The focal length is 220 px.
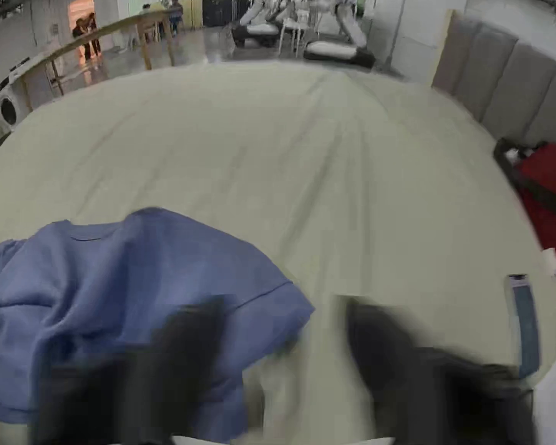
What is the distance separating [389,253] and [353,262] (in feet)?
0.139

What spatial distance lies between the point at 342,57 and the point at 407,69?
3.591ft

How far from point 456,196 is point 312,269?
254mm

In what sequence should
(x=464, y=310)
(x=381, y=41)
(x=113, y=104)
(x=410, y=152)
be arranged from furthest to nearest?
(x=381, y=41) > (x=113, y=104) > (x=410, y=152) > (x=464, y=310)

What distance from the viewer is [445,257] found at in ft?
0.638

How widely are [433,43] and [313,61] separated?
1.381 metres

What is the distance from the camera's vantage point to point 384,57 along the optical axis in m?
2.230

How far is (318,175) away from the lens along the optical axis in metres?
0.261

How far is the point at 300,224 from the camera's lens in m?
0.217

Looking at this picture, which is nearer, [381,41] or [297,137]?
[297,137]

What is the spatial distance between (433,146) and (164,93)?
622mm

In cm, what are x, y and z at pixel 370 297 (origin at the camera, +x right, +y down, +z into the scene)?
(7.9, 6.6, 17.2)

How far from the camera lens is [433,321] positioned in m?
0.155

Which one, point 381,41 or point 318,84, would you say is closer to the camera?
point 318,84

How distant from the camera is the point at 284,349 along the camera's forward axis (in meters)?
0.148

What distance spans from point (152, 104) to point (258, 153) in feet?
1.084

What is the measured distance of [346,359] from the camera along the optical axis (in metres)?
0.143

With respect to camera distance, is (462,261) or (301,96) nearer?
(462,261)

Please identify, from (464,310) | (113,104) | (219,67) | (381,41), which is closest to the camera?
(464,310)

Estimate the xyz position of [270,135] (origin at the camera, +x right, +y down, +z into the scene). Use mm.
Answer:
(-12, -130, 310)

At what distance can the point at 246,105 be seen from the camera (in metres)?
0.375

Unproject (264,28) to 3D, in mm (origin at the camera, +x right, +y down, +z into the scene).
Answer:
(-228, -2838, 2353)

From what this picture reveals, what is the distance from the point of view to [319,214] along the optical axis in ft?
0.737
